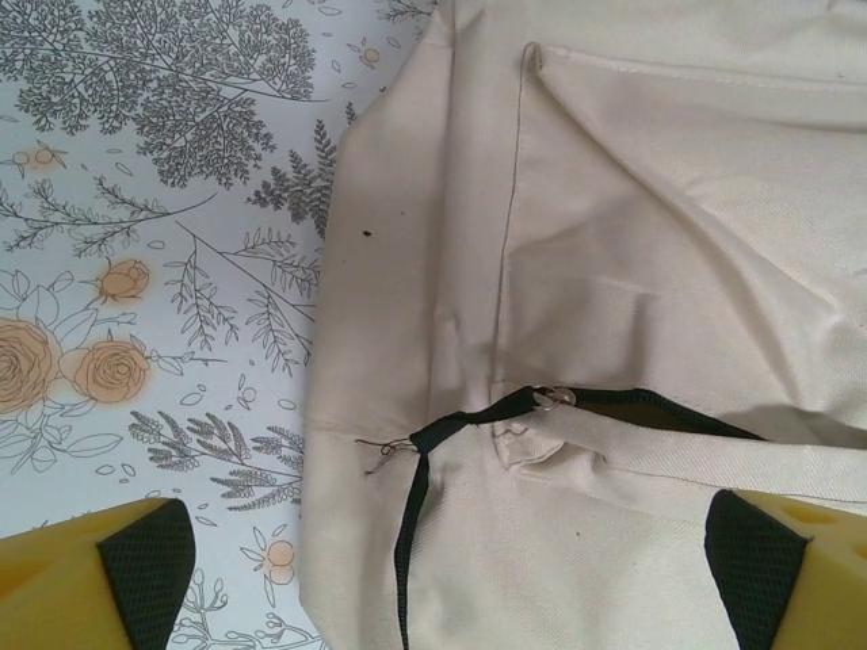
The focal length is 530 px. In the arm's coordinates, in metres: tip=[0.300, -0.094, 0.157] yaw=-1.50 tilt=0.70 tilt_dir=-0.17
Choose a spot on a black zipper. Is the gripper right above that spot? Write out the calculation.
Black zipper: at (408, 543)
Going straight down, the gripper lands at: (387, 481)
Gap right in the picture ~ 0.007 m
Gap up in the picture ~ -0.022 m
Picture right, in the arm's axes = (cos(yaw), sin(yaw)) = (cos(-1.50), sin(-1.50)) = (0.071, -0.997)
Picture up, in the arm's axes = (-sin(yaw), cos(yaw)) = (0.997, 0.071)
Move = gap right * picture right + gap up * picture up = 0.007 * (0.071, -0.997) + (-0.022) * (0.997, 0.071) = (-0.021, -0.009) m
Target = tip + move = (0.300, -0.094) + (-0.021, -0.009) = (0.279, -0.103) m
Distance to move = sqrt((-0.021)**2 + (-0.009)**2) = 0.023 m
Lined up (within 0.02 m)? 0.023 >= 0.02, so no
